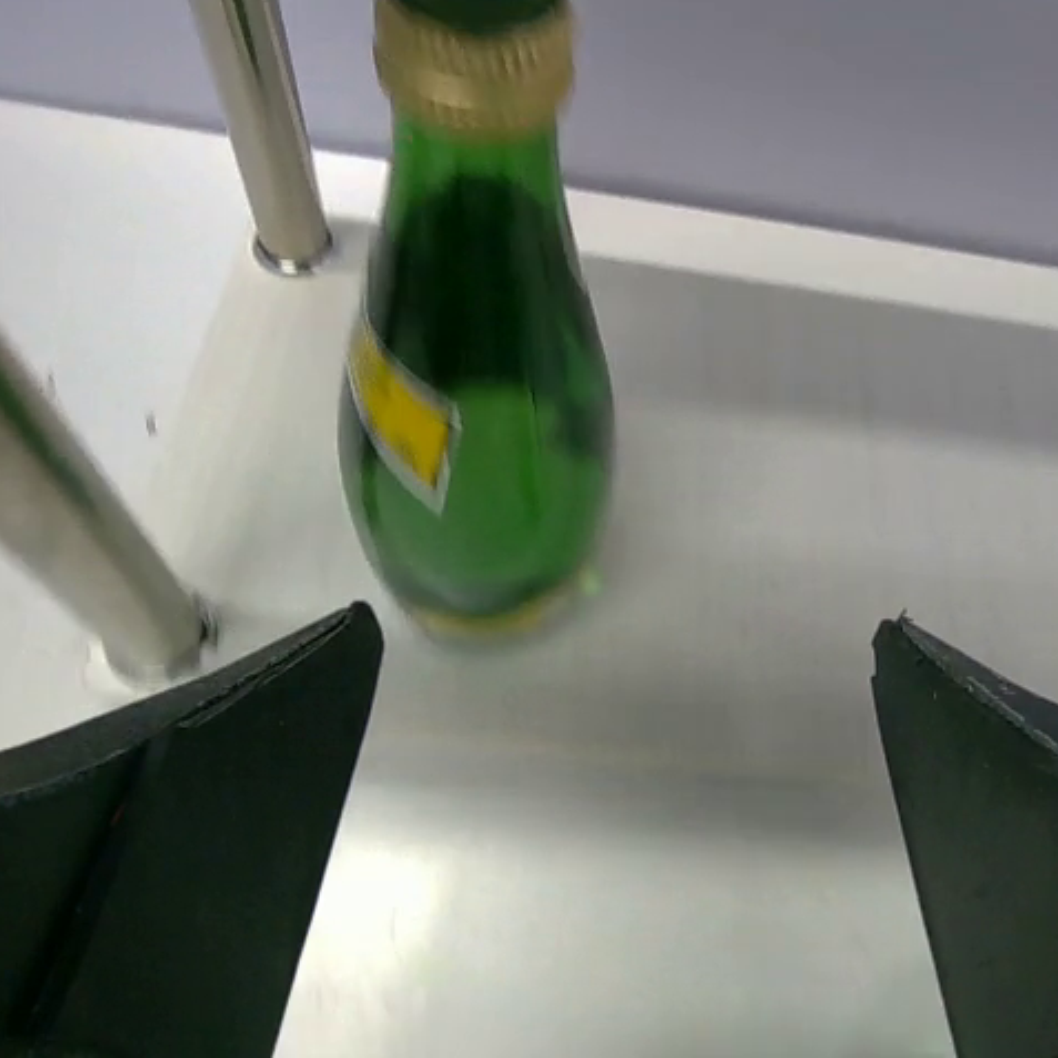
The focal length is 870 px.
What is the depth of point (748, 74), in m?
0.402
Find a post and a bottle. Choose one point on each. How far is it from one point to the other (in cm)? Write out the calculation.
Post: pixel (249, 60), depth ≈ 26.1 cm
Bottle: pixel (475, 398), depth ≈ 16.9 cm
Difference in the image plane ≈ 14.7 cm
Depth difference = 26.1 - 16.9 = 9.2 cm
Straight-line distance = sqrt(difference in the image plane^2 + depth difference^2) = sqrt(14.7^2 + 9.2^2) = 17.3 cm
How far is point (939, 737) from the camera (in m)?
0.115
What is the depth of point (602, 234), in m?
0.447
